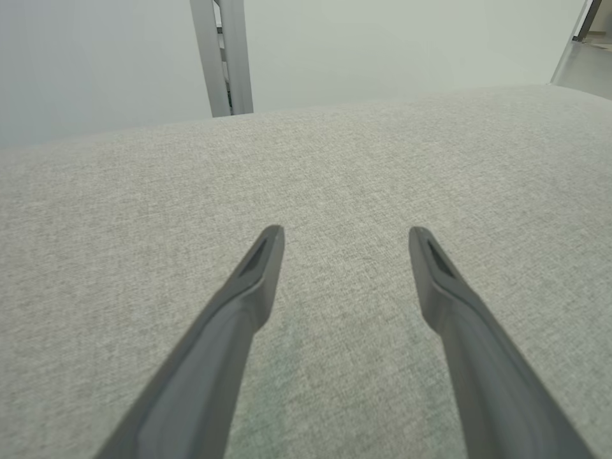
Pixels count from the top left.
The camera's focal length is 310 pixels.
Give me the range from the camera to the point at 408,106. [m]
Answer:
Along the camera's viewing axis, the point at 408,106 is 0.325 m out.
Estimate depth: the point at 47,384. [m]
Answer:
The estimated depth of the point at 47,384 from the camera is 0.109 m.
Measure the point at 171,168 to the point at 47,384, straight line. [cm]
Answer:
The 3D distance between the point at 171,168 and the point at 47,384 comes to 13.6 cm.
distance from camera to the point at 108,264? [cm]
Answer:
In this image, the depth of the point at 108,264 is roughly 14.6 cm.
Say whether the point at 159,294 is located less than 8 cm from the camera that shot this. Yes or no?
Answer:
No
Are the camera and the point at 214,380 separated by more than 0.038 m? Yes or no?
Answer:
Yes
